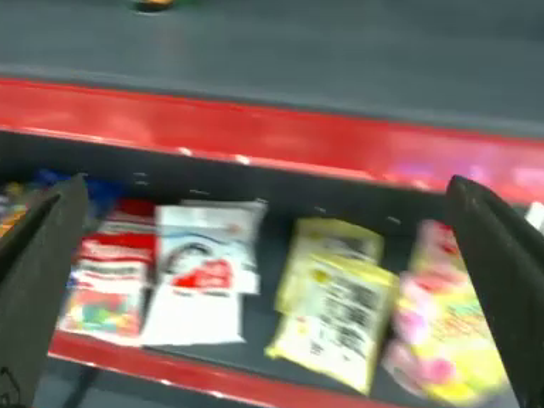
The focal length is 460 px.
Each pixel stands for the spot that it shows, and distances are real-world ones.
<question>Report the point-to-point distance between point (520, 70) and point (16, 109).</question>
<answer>37.5 cm</answer>
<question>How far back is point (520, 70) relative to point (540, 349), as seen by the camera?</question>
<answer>26.9 cm</answer>
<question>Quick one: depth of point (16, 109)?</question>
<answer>33.4 cm</answer>
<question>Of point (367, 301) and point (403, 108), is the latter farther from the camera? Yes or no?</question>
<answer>no</answer>
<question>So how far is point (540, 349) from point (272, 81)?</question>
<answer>27.0 cm</answer>
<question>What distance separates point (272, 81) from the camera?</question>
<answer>33.0 cm</answer>
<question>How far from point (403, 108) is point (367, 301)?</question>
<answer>42.5 cm</answer>
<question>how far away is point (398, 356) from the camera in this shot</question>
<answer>59.2 cm</answer>
